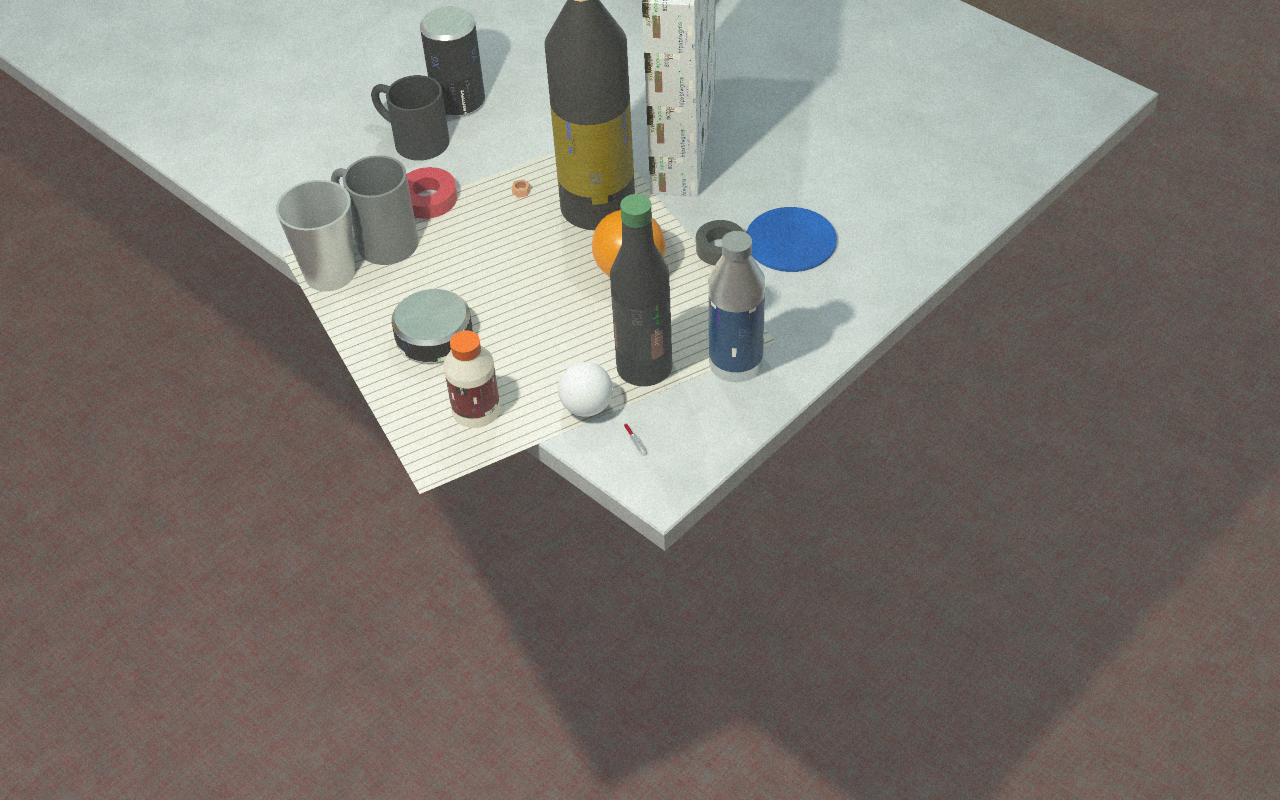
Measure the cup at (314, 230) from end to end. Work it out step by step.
True size ≈ 12.1 cm
Edges: (311, 180), (318, 290)
Apparent size = √((318 - 311)² + (290 - 180)²) = 110 px
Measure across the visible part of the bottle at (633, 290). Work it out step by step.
True size ≈ 5.8 cm
Edges: (611, 291), (669, 289)
Apparent size = √((669 - 611)² + (291 - 289)²) = 58 px
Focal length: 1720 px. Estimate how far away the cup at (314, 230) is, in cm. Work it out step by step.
Distance = focal length · true size / apparent size = 1720 · 12.1 / 110 = 189.2 cm
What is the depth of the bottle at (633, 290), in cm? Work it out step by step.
Distance = focal length · true size / apparent size = 1720 · 5.8 / 58 = 172.0 cm
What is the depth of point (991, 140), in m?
2.05
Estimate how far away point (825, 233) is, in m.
1.95
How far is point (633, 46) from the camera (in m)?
2.20
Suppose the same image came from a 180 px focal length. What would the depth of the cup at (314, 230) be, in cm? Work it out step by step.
Distance = focal length · true size / apparent size = 180 · 12.1 / 110 = 19.8 cm
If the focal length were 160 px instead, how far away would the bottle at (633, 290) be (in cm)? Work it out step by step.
Distance = focal length · true size / apparent size = 160 · 5.8 / 58 = 16.0 cm
